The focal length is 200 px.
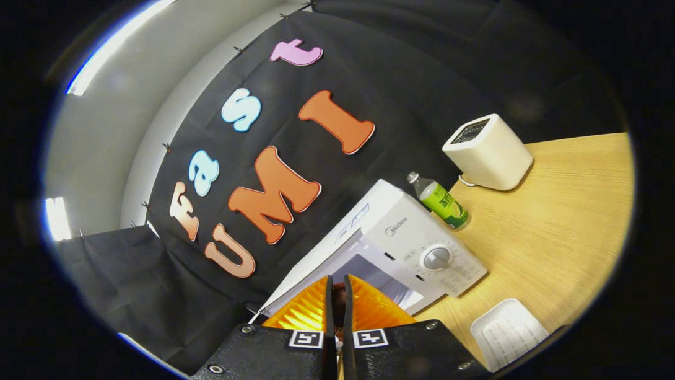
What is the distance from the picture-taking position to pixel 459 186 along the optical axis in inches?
23.51

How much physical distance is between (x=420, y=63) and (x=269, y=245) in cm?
106.4

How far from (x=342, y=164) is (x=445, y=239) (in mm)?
510

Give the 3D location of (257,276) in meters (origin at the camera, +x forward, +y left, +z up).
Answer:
(0.787, 0.368, -0.458)

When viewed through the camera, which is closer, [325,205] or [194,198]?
[325,205]

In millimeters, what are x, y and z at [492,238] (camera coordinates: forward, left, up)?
(298, -311, -111)

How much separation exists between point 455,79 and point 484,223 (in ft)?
2.14

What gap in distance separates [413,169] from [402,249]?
0.48 metres

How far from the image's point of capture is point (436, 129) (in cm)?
62.3

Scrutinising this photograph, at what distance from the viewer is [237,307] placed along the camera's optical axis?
0.74 meters

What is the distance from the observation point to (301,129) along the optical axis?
0.70 metres

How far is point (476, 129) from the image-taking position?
1.109 ft

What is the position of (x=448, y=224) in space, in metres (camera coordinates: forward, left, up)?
(0.429, -0.275, -0.096)

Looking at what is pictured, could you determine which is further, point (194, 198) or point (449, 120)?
point (194, 198)

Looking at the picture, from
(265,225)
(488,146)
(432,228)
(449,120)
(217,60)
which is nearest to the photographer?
(432,228)

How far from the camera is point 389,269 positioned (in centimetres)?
26.7

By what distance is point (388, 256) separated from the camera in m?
0.26

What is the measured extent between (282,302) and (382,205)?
0.888 feet

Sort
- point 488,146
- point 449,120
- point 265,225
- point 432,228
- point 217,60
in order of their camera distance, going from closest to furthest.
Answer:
point 432,228
point 488,146
point 449,120
point 265,225
point 217,60

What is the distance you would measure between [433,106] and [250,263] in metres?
1.06

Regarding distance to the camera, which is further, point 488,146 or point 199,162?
point 199,162

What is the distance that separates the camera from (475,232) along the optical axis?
0.36 m

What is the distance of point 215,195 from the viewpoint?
31.26 inches
